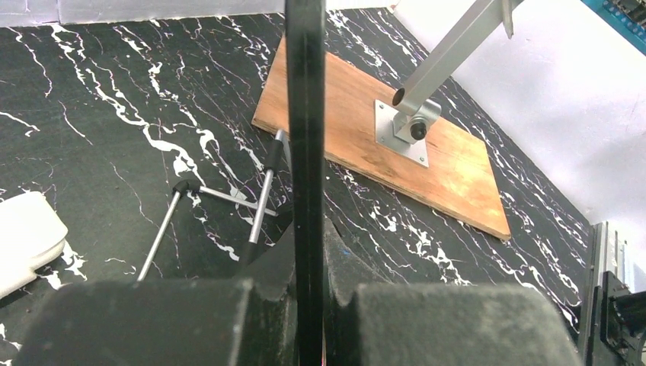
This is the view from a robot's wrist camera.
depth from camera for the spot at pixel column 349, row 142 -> 44.8 cm
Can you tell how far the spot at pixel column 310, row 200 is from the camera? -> 6.2 cm
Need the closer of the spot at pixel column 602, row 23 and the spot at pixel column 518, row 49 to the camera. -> the spot at pixel column 602, row 23
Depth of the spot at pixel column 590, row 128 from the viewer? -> 72.5 cm
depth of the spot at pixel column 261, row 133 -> 39.6 cm
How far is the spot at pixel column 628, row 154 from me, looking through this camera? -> 70.2 cm
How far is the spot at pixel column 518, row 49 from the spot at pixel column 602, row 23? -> 14.5 cm
